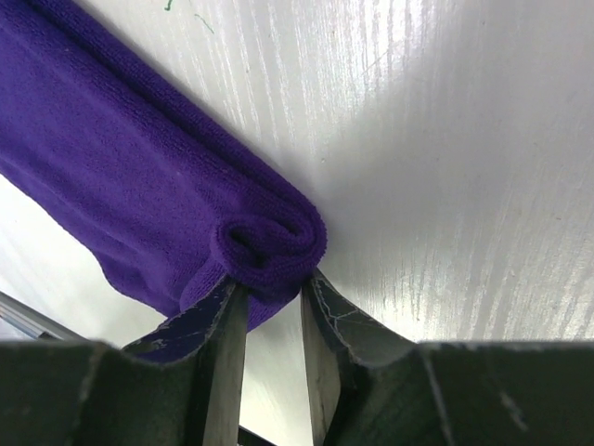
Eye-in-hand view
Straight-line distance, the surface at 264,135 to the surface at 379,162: 0.038 meters.
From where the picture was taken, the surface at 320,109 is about 0.113 meters away.
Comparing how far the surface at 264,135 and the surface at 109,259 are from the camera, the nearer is the surface at 264,135.
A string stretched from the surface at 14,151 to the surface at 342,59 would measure 0.178 meters.
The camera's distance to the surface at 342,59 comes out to 0.101 meters.
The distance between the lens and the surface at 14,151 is 0.193 meters.
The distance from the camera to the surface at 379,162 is 0.114 meters.
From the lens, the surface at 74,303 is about 0.364 meters away.
